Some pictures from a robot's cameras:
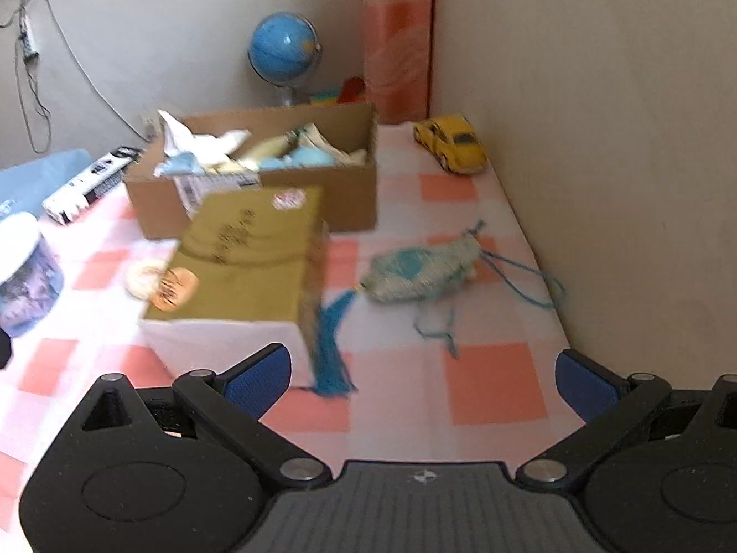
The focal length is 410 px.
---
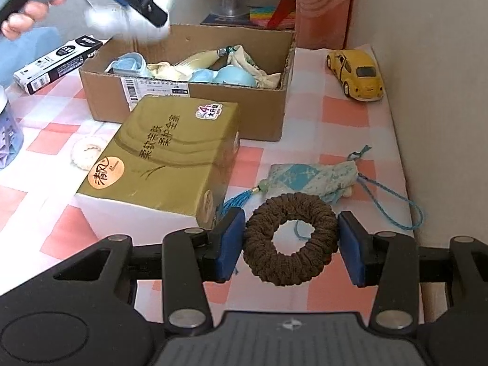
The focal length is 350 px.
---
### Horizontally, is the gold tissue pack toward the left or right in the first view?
left

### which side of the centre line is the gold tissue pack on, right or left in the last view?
left

